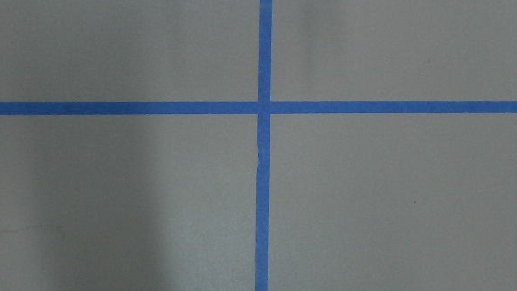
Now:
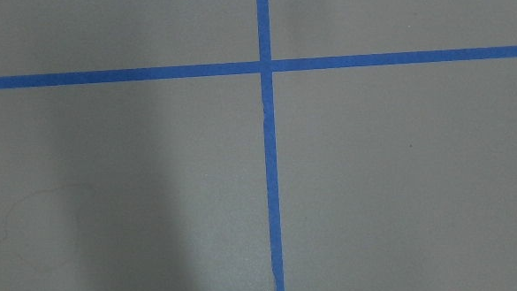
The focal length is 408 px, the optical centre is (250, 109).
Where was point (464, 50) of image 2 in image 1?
[477, 104]
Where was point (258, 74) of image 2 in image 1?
[255, 116]
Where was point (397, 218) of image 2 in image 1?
[394, 280]
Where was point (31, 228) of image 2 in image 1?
out of view
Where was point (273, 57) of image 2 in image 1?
[273, 98]
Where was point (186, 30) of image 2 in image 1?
[180, 62]
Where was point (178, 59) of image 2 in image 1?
[168, 94]
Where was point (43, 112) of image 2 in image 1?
[13, 143]
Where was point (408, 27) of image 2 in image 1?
[420, 75]
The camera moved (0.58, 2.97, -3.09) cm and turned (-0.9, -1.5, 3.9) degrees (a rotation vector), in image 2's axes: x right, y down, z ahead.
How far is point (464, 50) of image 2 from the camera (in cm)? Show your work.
In image 1: (477, 104)
Lens distortion: small
Corrected for the turn = (477, 104) rotated by (0.9, 1.5, -3.9) degrees = (490, 81)
Disparity in y = 81 - 50 = 31 px
Pixels from centre = 81 - 109 = -28 px
Depth = (focal length * move down - pixels from centre * move ahead) / disparity = (408 * 2.97 - (-28) * (-3.09)) / 31 = (1211.76 - 86.52) / 31 = 1125.24 / 31 = 36.3 cm
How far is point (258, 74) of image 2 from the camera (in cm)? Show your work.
In image 1: (255, 116)
Lens distortion: small
Corrected for the turn = (255, 116) rotated by (0.9, 1.5, -3.9) degrees = (266, 109)
Disparity in y = 109 - 74 = 35 px
Pixels from centre = 109 - 109 = 0 px
Depth = (focal length * move down - pixels from centre * move ahead) / disparity = (408 * 2.97 - 0 * (-3.09)) / 35 = (1211.76 - 0) / 35 = 1211.76 / 35 = 34.6 cm
